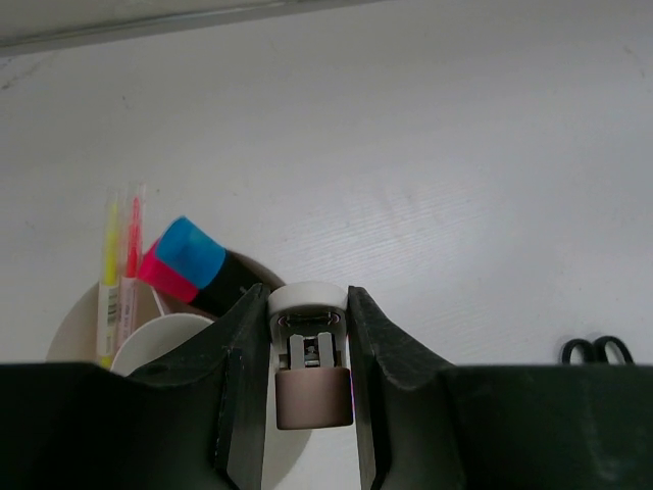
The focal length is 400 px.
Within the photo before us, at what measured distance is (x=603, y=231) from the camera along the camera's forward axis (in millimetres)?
383

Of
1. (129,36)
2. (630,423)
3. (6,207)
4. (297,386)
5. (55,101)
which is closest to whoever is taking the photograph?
(630,423)

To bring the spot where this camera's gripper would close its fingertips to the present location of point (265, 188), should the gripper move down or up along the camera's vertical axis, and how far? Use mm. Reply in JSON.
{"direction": "up", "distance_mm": 70}

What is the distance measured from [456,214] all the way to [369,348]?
0.999 ft

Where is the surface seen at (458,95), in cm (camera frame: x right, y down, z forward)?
(13.2, -15.8, 40.4)

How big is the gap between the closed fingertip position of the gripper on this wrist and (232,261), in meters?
0.10

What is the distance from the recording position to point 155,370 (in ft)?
0.24

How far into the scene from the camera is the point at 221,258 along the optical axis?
22.3 cm

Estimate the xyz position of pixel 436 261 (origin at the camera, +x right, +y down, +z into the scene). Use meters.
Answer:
(0.094, 0.010, 0.351)

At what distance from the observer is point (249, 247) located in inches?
13.07

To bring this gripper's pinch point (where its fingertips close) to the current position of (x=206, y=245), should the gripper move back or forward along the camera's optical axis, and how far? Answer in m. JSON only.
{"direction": "forward", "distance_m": 0.066}

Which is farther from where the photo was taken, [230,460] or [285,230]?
[285,230]

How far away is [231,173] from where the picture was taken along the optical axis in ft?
1.14

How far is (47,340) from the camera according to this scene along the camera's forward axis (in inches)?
11.52

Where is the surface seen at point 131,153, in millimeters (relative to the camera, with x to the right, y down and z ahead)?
(-171, -83, 341)

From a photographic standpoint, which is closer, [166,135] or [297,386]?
[297,386]

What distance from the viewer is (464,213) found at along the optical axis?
0.37 metres

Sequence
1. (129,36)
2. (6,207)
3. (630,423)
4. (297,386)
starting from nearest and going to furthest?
(630,423), (297,386), (6,207), (129,36)

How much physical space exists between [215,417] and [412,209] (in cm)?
32.1

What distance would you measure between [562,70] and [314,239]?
0.34 m

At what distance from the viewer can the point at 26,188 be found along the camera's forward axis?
0.32 meters

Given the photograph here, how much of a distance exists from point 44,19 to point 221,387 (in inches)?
17.81

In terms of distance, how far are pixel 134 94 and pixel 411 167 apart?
0.26 m

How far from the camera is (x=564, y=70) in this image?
0.43 meters

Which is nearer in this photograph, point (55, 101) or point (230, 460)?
point (230, 460)

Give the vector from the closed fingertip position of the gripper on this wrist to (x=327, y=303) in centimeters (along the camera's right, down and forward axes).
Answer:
(0.5, 0.0, -3.0)

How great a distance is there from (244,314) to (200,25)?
382 mm
